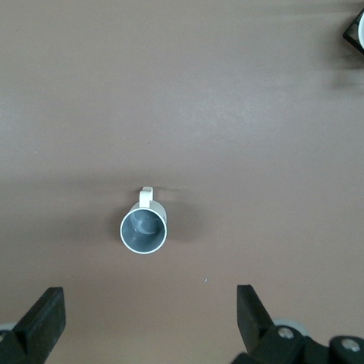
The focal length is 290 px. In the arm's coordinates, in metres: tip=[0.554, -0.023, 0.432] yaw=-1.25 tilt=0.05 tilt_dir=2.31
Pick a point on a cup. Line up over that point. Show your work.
Cup: pixel (145, 227)
Spot straight below the gripper: (172, 184)
Gap right in the image ≈ -0.056 m
Gap up in the image ≈ -0.089 m
Image right, in the arm's axes = (cos(yaw), sin(yaw)) = (cos(-1.25), sin(-1.25)) = (0.315, -0.949)
Image up, in the arm's axes = (-sin(yaw), cos(yaw)) = (0.949, 0.315)
Move = gap right * image right + gap up * image up = -0.056 * (0.315, -0.949) + (-0.089) * (0.949, 0.315) = (-0.102, 0.025) m
New position = tip + move = (0.554, -0.023) + (-0.102, 0.025) = (0.452, 0.002) m
Distance to move = sqrt((-0.102)^2 + 0.025^2) = 0.105 m
Already lined up (within 0.02 m)? 0.105 >= 0.02, so no
